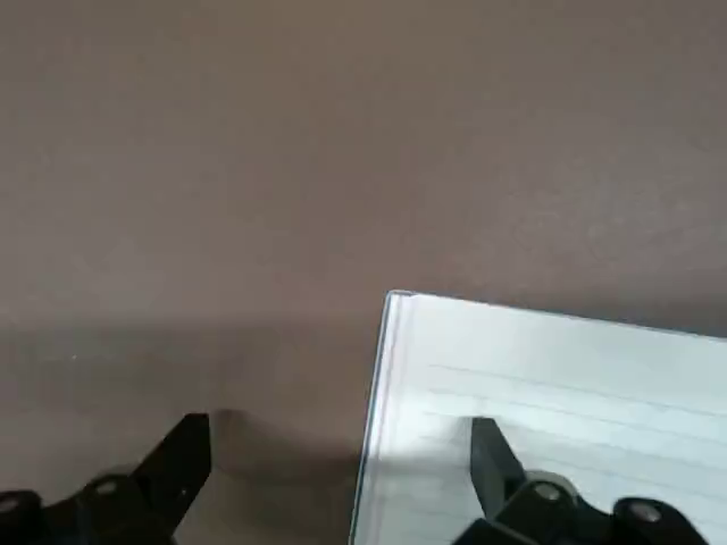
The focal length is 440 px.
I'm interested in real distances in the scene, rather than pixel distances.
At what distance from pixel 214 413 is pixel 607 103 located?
17.3cm

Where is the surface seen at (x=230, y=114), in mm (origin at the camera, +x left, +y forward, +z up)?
(48, 156, 59)

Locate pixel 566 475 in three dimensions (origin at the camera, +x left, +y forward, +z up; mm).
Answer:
(-64, 140, -63)

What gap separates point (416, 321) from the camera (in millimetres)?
146

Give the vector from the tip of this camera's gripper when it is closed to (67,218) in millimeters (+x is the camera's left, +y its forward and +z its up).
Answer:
(99, 1, 72)

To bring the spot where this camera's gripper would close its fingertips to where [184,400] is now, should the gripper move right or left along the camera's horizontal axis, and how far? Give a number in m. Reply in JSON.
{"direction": "left", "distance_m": 0.055}

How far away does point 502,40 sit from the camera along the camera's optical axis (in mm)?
153

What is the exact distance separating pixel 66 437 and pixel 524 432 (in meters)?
0.157

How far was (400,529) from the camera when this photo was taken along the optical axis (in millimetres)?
145

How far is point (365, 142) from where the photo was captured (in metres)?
0.154

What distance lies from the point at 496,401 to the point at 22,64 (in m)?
0.206

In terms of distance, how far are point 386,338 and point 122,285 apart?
95 mm

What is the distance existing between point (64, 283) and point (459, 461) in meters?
0.151

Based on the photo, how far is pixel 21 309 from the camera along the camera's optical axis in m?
0.156

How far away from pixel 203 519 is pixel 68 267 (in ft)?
0.331

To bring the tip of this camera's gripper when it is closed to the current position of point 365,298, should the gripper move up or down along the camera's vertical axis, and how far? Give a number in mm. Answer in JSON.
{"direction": "up", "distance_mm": 44}

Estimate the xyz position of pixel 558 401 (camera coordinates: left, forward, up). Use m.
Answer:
(-0.062, 0.141, -0.039)

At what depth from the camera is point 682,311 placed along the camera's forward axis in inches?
5.80

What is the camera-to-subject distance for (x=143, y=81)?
0.517 feet

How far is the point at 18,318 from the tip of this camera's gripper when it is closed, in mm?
121

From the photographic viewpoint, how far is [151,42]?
0.518ft

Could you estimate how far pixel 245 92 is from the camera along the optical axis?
156 millimetres
